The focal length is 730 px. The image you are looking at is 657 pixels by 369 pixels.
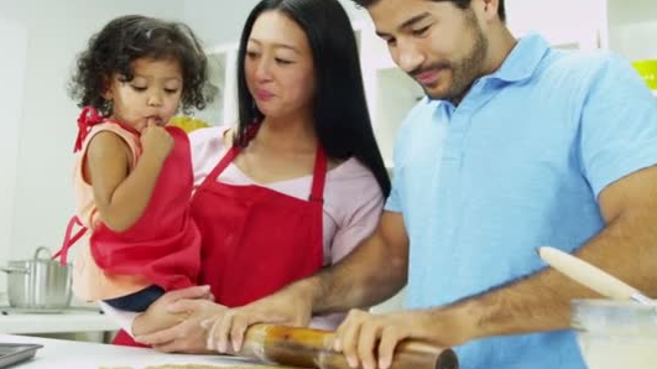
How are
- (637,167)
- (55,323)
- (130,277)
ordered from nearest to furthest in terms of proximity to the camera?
(637,167)
(130,277)
(55,323)

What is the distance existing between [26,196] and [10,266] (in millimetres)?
469

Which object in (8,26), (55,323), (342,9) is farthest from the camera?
(8,26)

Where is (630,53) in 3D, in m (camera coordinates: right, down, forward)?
(1.00, -0.43, 2.44)

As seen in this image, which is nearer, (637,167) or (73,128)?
(637,167)

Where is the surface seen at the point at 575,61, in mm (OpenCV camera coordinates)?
(400, -199, 1193)

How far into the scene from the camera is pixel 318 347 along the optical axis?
86 cm

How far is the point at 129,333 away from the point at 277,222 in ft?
1.15

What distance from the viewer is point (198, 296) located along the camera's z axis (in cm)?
130

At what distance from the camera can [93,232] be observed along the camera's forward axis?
1328 millimetres

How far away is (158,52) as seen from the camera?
1395mm

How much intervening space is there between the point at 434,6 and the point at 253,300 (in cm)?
64

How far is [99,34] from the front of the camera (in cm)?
150

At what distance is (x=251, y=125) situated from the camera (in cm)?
158

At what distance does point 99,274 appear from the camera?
1295 millimetres

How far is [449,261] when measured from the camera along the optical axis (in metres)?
1.22

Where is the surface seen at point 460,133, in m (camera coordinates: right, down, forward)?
(0.23, -0.09, 1.26)

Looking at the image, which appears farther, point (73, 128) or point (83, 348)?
point (73, 128)

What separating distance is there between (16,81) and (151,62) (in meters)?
1.67

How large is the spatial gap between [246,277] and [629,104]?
0.75 metres

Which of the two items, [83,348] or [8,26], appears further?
[8,26]

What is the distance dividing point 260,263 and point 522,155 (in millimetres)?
553

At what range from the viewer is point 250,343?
0.97 metres
